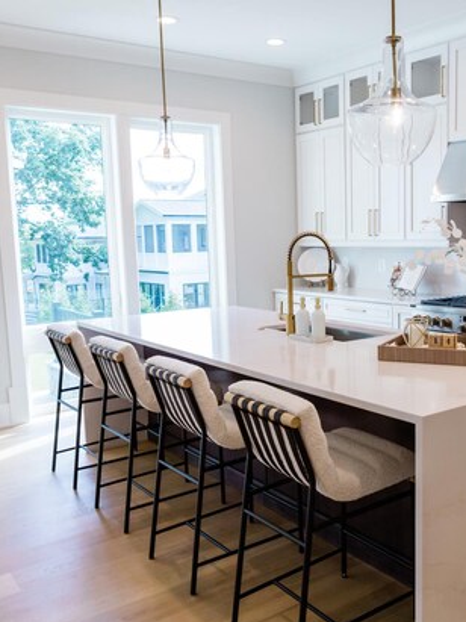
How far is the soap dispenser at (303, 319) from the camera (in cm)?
308.6
